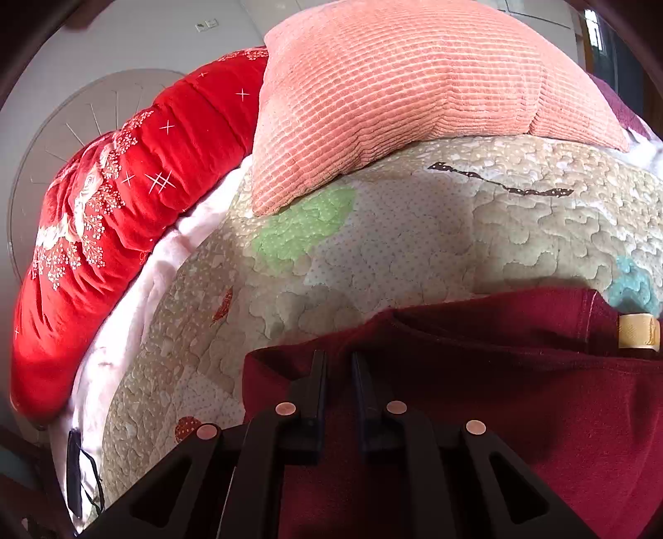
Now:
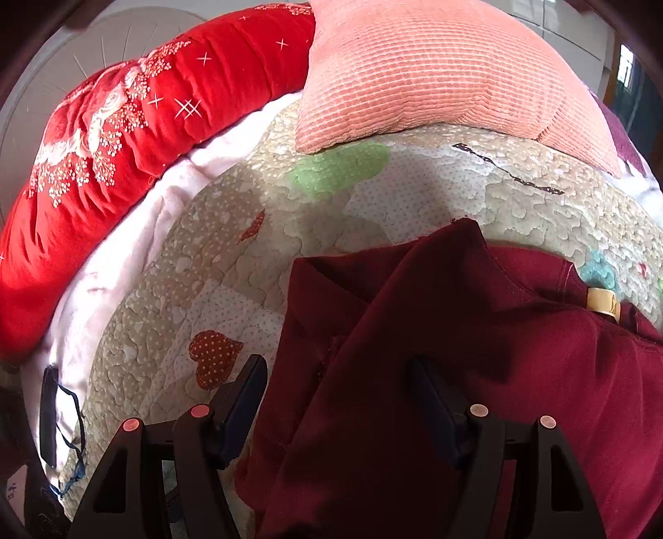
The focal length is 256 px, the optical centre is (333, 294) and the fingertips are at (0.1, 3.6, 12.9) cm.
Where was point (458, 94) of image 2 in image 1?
[418, 103]
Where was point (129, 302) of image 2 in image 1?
[127, 382]
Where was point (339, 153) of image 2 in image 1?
[301, 208]
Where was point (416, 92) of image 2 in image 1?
[366, 116]
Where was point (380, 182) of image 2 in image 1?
[343, 237]
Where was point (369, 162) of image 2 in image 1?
[331, 213]
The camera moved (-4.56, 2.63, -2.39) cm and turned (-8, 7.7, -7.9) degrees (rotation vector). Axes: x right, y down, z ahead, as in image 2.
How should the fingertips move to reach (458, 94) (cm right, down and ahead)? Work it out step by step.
In image 1: (418, 103)
Lens distortion: too large to triangulate
Estimated depth ≈ 14.9 cm
Right of the camera ≈ 10.7 cm
Down from the camera ≈ -17.1 cm
From the fingertips = (right, down, depth) − fingertips = (10.7, -17.1, 14.9) − (0.1, 3.6, 12.9) = (10.6, -20.7, 2.0) cm
Would closing now pinch that exact spot? no
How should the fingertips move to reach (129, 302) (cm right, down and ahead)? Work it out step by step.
In image 1: (127, 382)
Lens distortion: too large to triangulate
Estimated depth ≈ 18.8 cm
Right of the camera ≈ -19.4 cm
Down from the camera ≈ 0.8 cm
From the fingertips = (right, down, depth) − fingertips = (-19.4, 0.8, 18.8) − (0.1, 3.6, 12.9) = (-19.5, -2.8, 5.9) cm
Would closing now pinch that exact spot? no
